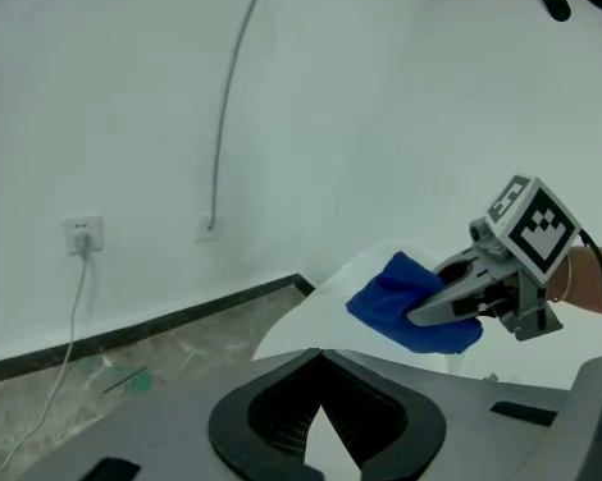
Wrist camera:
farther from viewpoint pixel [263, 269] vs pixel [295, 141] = pixel [263, 269]
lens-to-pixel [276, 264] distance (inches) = 37.8
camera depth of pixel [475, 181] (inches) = 22.6
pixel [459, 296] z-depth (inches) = 5.6
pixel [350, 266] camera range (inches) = 19.7
